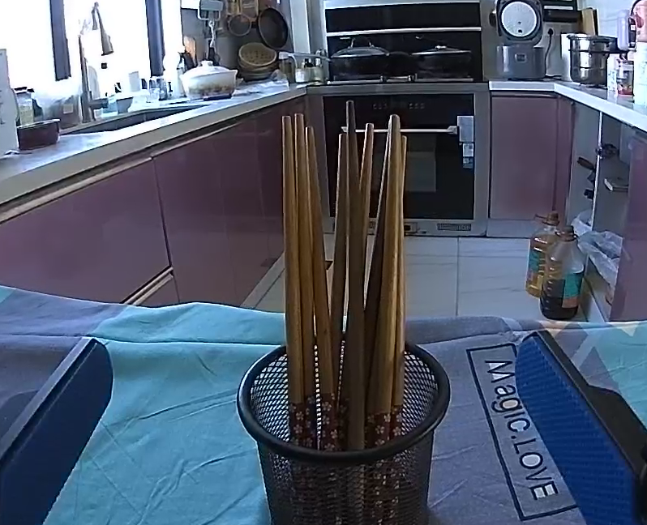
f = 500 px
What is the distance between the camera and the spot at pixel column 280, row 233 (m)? approximately 2.15 metres
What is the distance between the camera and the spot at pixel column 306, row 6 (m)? approximately 2.55 metres
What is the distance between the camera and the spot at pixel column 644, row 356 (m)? approximately 0.32 metres
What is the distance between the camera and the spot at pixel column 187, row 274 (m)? approximately 1.37 metres
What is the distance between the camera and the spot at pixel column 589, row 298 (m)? approximately 1.61 metres
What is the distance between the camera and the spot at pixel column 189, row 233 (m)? approximately 1.36 metres
